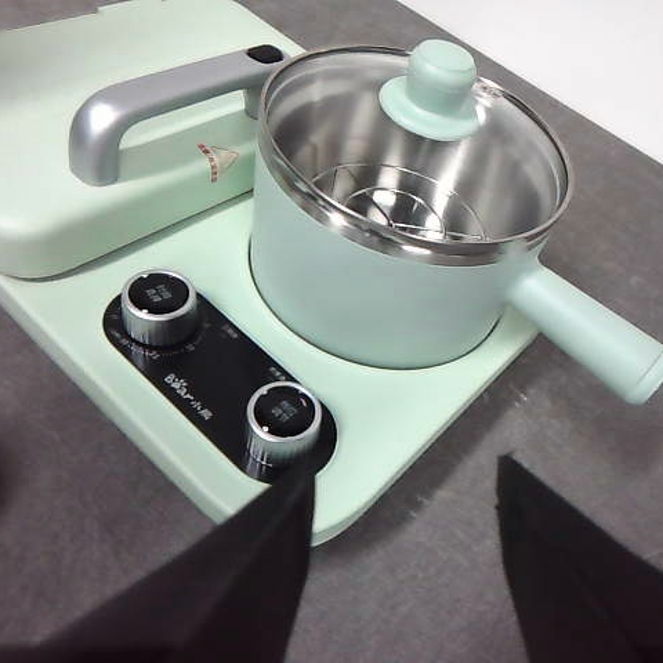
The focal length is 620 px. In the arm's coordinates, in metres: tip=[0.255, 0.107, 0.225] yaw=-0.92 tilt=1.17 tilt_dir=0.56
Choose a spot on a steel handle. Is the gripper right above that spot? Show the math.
Steel handle: at (159, 93)
Spot straight below the gripper: below the image
Offset right in the image ~ -0.113 m
Offset up in the image ~ 0.232 m
Image right, in the arm's axes = (cos(yaw), sin(yaw)) = (cos(-0.92), sin(-0.92)) = (0.606, -0.796)
Image up, in the arm's axes = (-sin(yaw), cos(yaw)) = (0.796, 0.606)
Move = offset right * image right + offset up * image up = -0.113 * (0.606, -0.796) + 0.232 * (0.796, 0.606) = (0.116, 0.231) m
Goal = tip + move = (0.255, 0.107) + (0.116, 0.231) = (0.371, 0.338) m
Length of the move = sqrt(0.116**2 + 0.231**2) = 0.258 m
Lined up (within 0.02 m)? 0.258 >= 0.02, so no
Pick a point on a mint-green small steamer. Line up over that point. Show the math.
Mint-green small steamer: at (395, 283)
Spot straight below the gripper: below the image
Offset right in the image ~ 0.011 m
Offset up in the image ~ 0.143 m
Image right, in the arm's axes = (cos(yaw), sin(yaw)) = (cos(-0.92), sin(-0.92)) = (0.606, -0.796)
Image up, in the arm's axes = (-sin(yaw), cos(yaw)) = (0.796, 0.606)
Move = offset right * image right + offset up * image up = 0.011 * (0.606, -0.796) + 0.143 * (0.796, 0.606) = (0.120, 0.078) m
Goal = tip + move = (0.255, 0.107) + (0.120, 0.078) = (0.375, 0.185) m
Length of the move = sqrt(0.120**2 + 0.078**2) = 0.143 m
Lined up before moving (within 0.02 m)? 0.143 >= 0.02, so no
